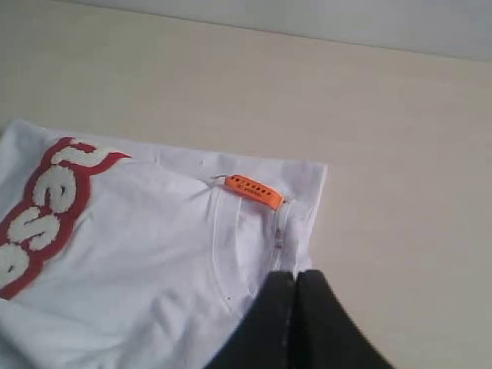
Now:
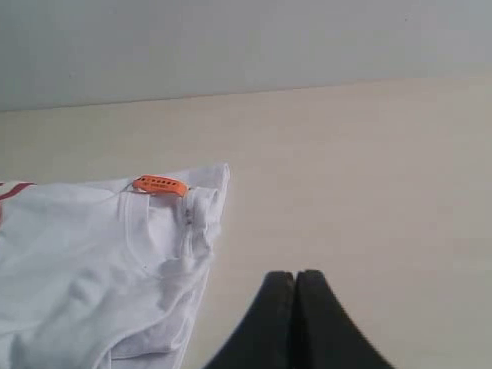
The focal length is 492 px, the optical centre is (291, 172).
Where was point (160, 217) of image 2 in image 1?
[249, 227]
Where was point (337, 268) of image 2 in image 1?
[428, 350]
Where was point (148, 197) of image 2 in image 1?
[240, 200]
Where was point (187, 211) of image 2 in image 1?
[278, 231]
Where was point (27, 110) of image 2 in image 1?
[120, 17]
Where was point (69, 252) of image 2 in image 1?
[155, 256]
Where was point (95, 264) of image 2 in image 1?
[180, 281]
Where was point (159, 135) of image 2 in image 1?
[255, 93]
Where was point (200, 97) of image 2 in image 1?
[305, 44]
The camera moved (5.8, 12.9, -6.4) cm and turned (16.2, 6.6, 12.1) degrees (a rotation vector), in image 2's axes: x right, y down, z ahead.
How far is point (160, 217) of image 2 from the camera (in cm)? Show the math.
In image 1: (249, 227)
Lens distortion: small
Corrected for the turn = (249, 227) rotated by (-16.2, -6.6, -12.1) degrees = (215, 393)
Shift in y = 393 - 217 = 176 px
Pixels from centre = 393 - 172 = 221 px
Depth = (focal length * move down - pixels from centre * move ahead) / shift = (492 * 12.9 - 221 * (-6.4)) / 176 = (6346.8 - (-1414.4)) / 176 = 7761.2 / 176 = 44.1 cm
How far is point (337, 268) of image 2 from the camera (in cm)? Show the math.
In image 1: (428, 350)
Lens distortion: small
Corrected for the turn = (428, 350) rotated by (-16.2, -6.6, -12.1) degrees = (438, 487)
Shift in y = 487 - 268 = 219 px
Pixels from centre = 487 - 172 = 315 px
Depth = (focal length * move down - pixels from centre * move ahead) / shift = (492 * 12.9 - 315 * (-6.4)) / 219 = (6346.8 - (-2016)) / 219 = 8362.8 / 219 = 38.2 cm
